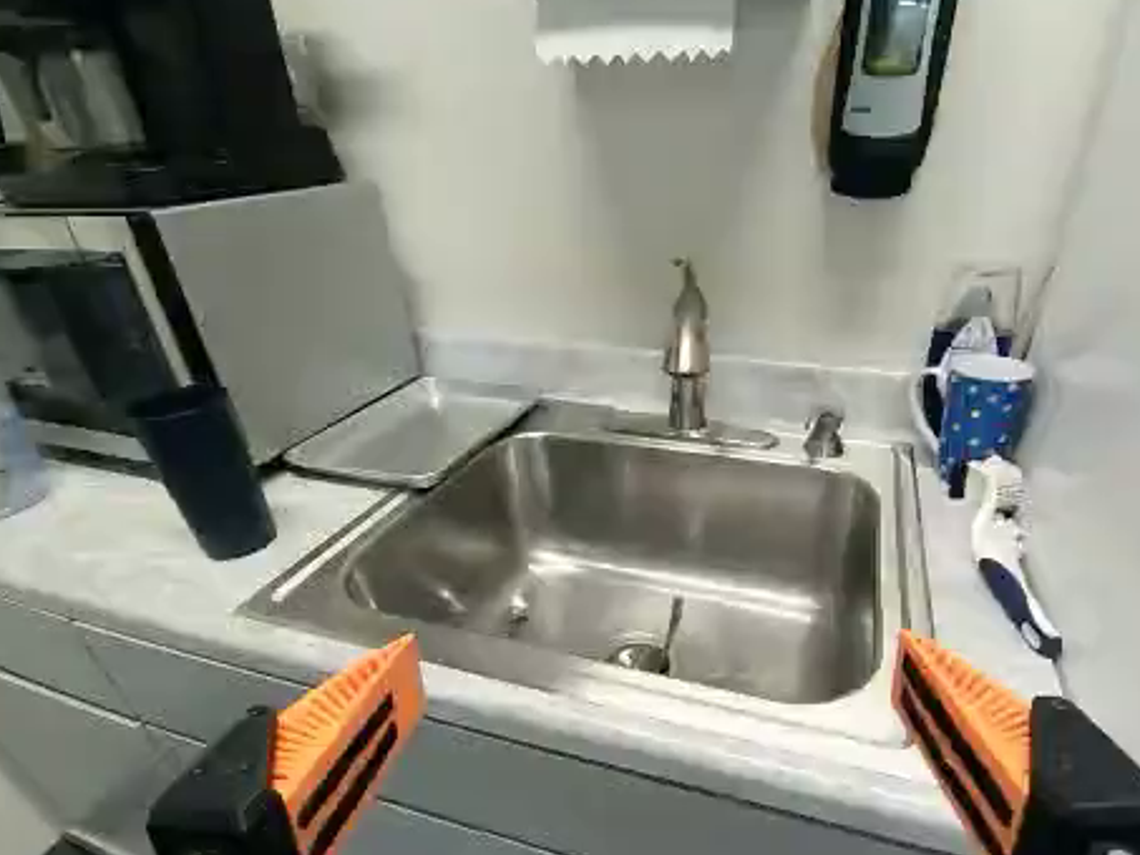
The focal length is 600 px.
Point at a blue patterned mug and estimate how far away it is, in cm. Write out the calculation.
Position in the image: (985, 388)
Edge pixels: (919, 434), (1032, 385)
Size in pixels = sqrt((1032 - 919)^2 + (434 - 385)^2) = 123 px
Actual size ≈ 14.0 cm
Distance from the camera = focal length * actual size / size in pixels = 600 * 14.0 / 123 = 68.3 cm
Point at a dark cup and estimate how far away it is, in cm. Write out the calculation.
Position in the image: (190, 436)
Edge pixels: (173, 394), (239, 557)
Size in pixels = sqrt((239 - 173)^2 + (557 - 394)^2) = 176 px
Actual size ≈ 17.8 cm
Distance from the camera = focal length * actual size / size in pixels = 600 * 17.8 / 176 = 60.7 cm
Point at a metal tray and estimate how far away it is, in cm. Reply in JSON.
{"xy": [408, 438], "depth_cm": 87.0}
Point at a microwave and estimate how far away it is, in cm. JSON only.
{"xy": [273, 297], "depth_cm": 73.4}
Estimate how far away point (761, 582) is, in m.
0.87
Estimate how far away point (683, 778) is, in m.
0.44
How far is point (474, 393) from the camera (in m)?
1.01
